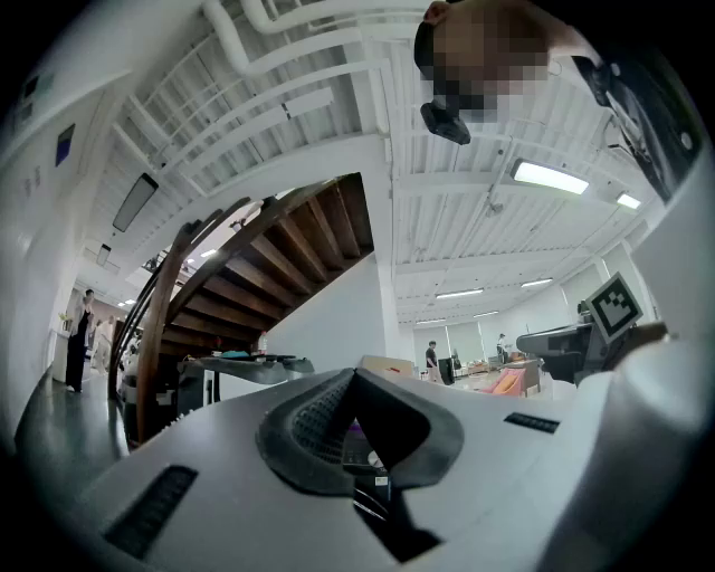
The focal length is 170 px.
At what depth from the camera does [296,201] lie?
3.764 ft

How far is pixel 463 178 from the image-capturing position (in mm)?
1225

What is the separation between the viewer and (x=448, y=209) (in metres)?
1.716

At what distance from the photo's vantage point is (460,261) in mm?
2651

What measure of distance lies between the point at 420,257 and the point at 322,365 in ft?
7.292

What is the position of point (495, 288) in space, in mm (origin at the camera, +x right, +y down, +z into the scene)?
(3648, 75, 3530)

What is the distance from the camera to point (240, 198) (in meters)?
1.214

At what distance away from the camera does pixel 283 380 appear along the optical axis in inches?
39.20

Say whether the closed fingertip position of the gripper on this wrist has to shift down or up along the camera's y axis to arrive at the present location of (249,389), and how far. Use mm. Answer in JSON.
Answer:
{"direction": "down", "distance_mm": 494}

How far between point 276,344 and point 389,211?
2090mm

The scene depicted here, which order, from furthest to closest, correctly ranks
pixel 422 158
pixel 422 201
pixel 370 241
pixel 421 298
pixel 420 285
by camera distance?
1. pixel 421 298
2. pixel 420 285
3. pixel 370 241
4. pixel 422 201
5. pixel 422 158

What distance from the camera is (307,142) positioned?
1061mm

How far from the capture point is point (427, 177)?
4.256 feet

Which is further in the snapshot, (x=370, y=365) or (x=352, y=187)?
(x=370, y=365)

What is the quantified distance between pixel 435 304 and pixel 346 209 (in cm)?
340.5

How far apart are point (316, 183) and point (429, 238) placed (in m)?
1.718

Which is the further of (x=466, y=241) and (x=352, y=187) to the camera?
(x=466, y=241)

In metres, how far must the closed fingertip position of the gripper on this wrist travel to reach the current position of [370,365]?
1.877

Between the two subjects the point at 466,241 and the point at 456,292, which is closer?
the point at 466,241

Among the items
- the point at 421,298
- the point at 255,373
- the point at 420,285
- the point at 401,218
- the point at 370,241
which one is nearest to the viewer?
the point at 255,373

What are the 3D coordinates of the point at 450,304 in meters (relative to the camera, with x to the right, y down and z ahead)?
(2.592, 0.490, 4.041)

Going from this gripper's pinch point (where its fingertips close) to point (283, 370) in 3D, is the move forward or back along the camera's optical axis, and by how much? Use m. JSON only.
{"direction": "forward", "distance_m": 0.948}

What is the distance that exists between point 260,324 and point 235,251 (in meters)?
1.258

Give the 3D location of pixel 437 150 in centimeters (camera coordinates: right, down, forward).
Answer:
(72.3, -115.3, 110.9)

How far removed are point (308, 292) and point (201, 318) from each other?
1268 mm

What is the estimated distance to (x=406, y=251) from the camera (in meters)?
2.522

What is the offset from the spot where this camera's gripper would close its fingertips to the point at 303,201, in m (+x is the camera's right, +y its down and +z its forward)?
(-0.376, -0.691, 1.060)
